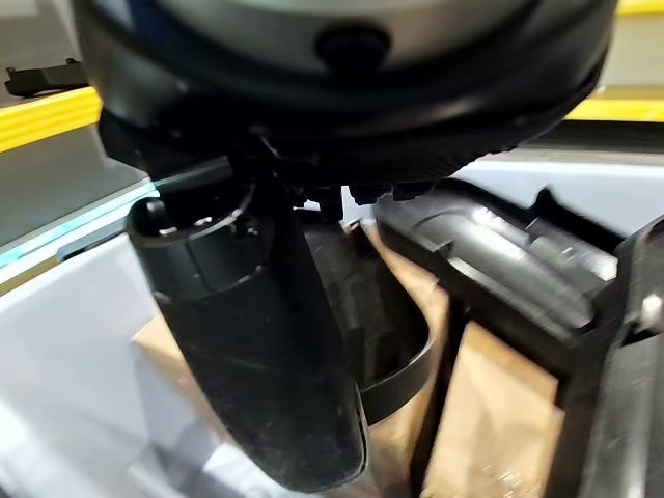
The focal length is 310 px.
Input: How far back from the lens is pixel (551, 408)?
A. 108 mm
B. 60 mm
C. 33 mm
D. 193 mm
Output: D. 193 mm
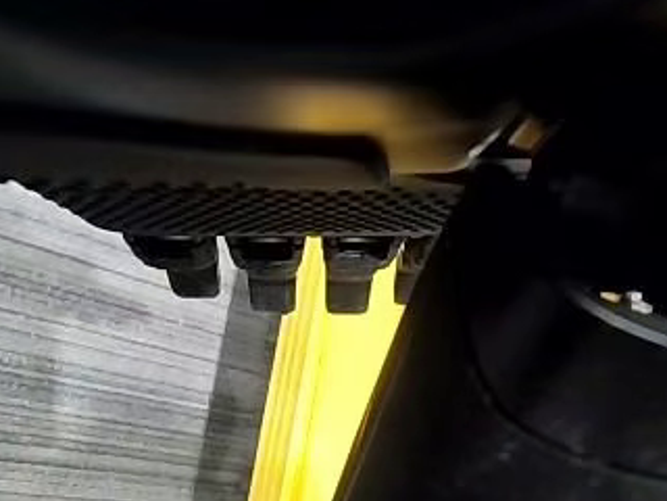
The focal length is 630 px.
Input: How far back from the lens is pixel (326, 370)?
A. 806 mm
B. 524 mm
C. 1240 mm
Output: B. 524 mm
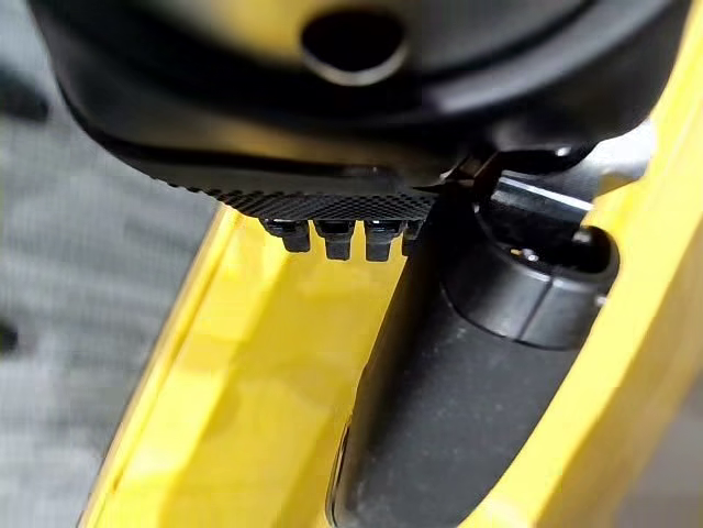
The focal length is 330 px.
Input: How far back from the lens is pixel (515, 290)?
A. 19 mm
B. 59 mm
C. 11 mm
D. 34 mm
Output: B. 59 mm
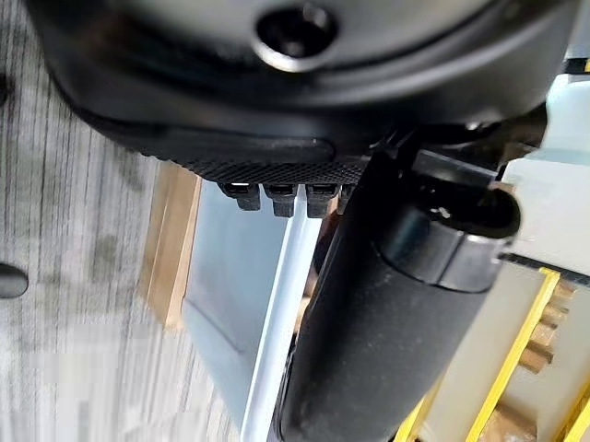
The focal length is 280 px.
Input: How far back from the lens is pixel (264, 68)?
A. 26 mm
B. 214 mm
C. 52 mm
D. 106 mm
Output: C. 52 mm
